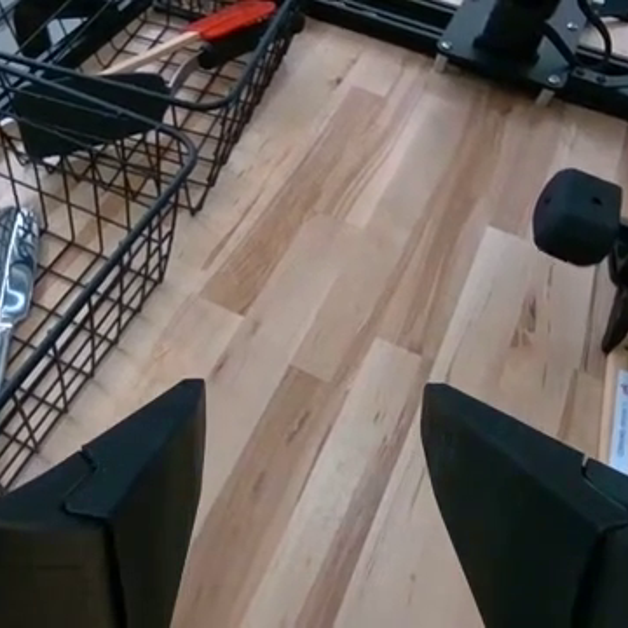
[request] Are my finger tips less than 90 cm off from the wooden handle near <621, 360>? Answer yes or no.
[reply] yes
